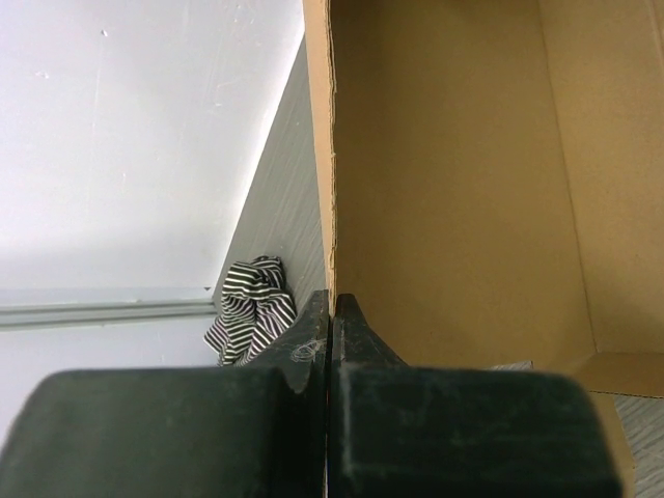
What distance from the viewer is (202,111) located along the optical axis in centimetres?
59.2

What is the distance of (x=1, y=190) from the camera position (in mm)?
551

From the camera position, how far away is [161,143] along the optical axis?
600 millimetres

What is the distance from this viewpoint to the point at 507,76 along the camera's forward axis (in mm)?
246

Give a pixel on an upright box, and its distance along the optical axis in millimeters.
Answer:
(446, 187), 214 millimeters

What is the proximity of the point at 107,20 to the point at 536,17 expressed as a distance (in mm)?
468

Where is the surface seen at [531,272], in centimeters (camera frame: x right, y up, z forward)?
(11.3, -1.2, 23.1)

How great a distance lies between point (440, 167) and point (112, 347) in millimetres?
710

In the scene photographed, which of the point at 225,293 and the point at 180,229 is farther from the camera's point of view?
the point at 180,229

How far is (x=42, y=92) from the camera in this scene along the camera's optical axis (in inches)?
19.51

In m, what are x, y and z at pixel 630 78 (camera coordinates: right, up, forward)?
(0.169, 0.098, 0.229)

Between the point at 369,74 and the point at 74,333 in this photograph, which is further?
the point at 74,333

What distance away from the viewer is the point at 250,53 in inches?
22.22

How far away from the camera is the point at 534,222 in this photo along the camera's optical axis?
238mm

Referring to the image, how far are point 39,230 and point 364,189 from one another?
0.624 m

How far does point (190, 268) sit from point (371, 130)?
2.178 feet

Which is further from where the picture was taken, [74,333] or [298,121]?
[74,333]

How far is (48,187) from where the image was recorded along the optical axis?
0.574m
